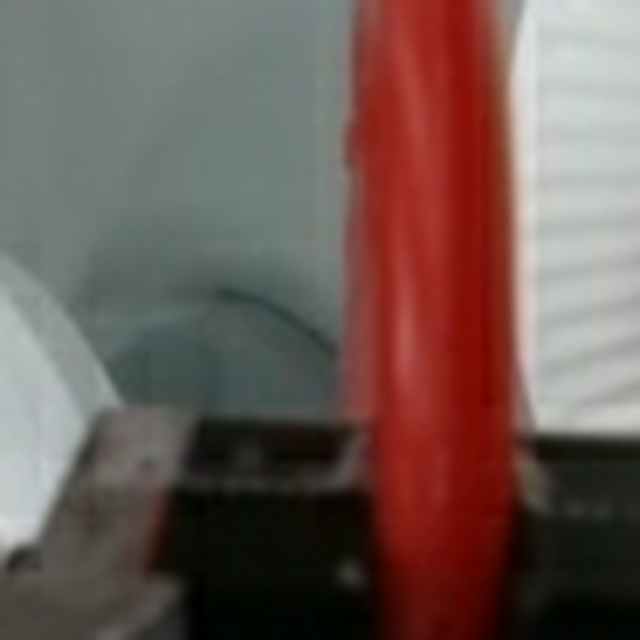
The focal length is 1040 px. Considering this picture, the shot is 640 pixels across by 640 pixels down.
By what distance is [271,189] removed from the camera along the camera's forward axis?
0.994ft

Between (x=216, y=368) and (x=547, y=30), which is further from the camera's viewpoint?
(x=216, y=368)

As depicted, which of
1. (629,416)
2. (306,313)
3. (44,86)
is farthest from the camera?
(44,86)

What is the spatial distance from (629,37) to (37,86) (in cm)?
27.7

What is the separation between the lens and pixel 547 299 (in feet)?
0.65

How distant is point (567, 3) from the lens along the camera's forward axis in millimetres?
195

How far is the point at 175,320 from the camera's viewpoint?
319 millimetres

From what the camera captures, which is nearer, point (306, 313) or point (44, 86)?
point (306, 313)

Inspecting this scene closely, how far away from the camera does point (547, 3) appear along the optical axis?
7.75 inches

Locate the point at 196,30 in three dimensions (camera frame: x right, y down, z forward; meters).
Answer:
(-0.038, -0.089, 0.331)

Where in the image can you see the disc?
[430,361]

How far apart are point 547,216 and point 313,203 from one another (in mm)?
102

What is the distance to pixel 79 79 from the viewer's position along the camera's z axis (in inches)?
15.20

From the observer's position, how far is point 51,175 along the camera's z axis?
402 millimetres

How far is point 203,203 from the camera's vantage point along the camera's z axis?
0.33 metres

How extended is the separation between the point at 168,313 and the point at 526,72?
0.507 feet

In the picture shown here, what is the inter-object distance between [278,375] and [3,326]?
0.300 ft

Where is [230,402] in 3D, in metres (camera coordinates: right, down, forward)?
(-0.026, 0.024, 0.305)
